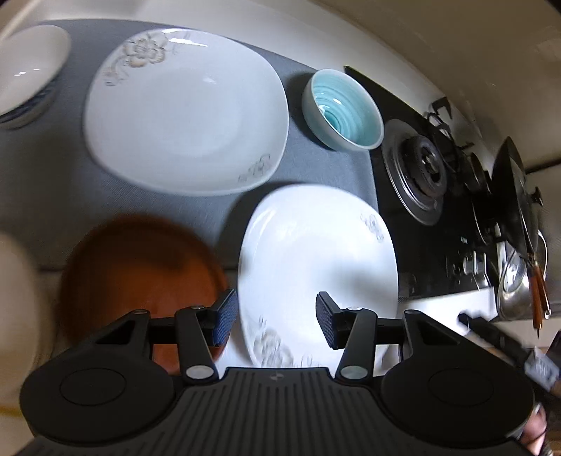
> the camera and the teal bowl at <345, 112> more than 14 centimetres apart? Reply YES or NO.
YES
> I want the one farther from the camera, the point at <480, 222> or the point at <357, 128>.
The point at <480, 222>, it's more distant.
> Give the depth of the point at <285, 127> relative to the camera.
The depth is 24.6 centimetres.
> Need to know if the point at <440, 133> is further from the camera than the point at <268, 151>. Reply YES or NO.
YES
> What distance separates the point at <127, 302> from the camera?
17.2 centimetres or so.
